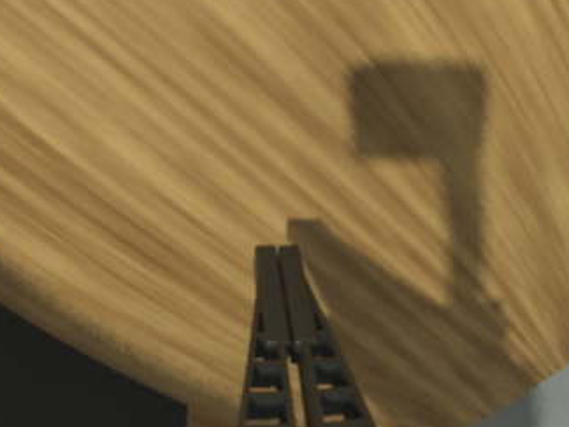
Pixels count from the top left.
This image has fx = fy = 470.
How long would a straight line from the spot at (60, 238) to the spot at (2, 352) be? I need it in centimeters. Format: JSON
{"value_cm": 34.9}

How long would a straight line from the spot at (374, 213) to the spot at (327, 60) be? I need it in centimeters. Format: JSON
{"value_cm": 6.6}

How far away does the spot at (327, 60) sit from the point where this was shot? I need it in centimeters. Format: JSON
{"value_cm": 14.3}

